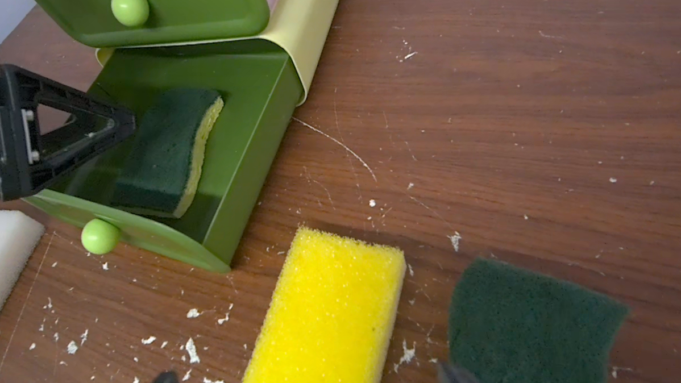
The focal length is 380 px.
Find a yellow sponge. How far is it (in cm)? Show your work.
Pixel: (323, 358)
Opposite edges: (253, 350), (381, 379)
Apparent size = √((381 - 253)² + (379 - 350)²) = 131 px
Actual size ≈ 7.2 cm
Distance from the camera = focal length × actual size / apparent size = 380 × 7.2 / 131 = 20.9 cm
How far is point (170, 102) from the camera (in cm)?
34.9
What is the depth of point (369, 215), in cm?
27.1
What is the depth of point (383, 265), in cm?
22.7
